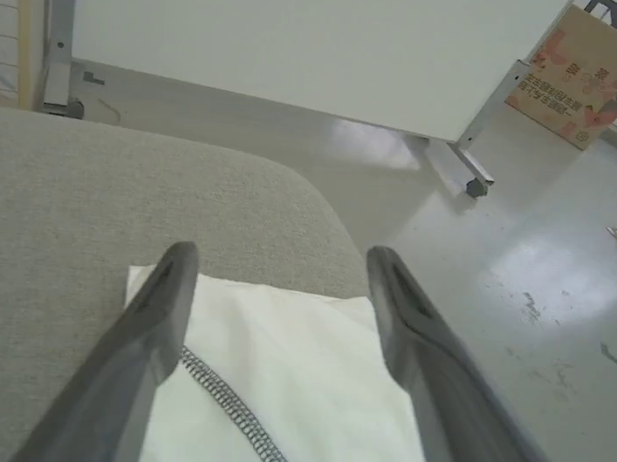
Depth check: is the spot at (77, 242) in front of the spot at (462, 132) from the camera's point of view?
yep
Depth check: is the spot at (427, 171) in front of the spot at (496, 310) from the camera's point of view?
nope
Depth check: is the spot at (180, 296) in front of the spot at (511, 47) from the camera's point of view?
yep
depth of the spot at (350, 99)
roughly 1160 mm
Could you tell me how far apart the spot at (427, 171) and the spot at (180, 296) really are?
roughly 1355 mm
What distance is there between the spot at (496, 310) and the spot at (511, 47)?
roughly 710 mm
